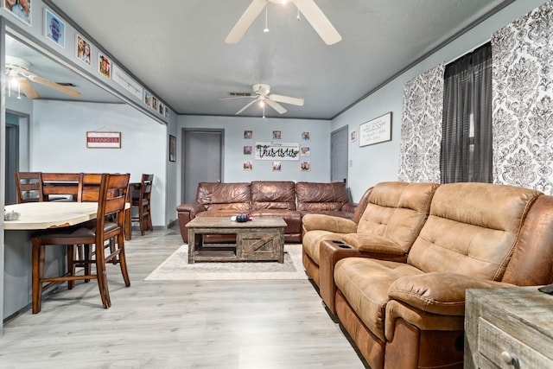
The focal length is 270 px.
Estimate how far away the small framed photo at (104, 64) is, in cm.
295.9
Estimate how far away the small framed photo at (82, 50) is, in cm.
258.6
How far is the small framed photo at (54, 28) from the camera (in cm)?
222.1
